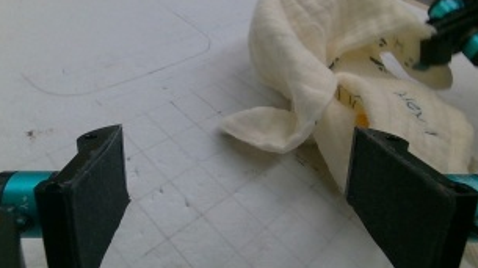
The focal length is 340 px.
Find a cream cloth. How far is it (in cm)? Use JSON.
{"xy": [326, 19], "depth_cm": 21.7}
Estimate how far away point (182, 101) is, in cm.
21.9
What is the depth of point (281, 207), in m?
0.170
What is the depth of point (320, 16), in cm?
21.7
